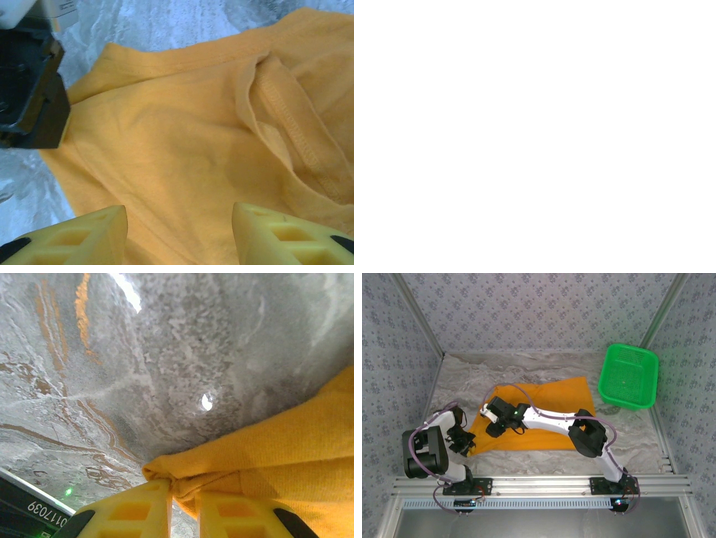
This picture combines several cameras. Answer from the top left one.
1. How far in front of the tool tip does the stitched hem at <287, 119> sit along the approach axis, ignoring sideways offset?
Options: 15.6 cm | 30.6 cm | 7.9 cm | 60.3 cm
7.9 cm
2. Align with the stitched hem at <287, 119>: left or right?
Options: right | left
right
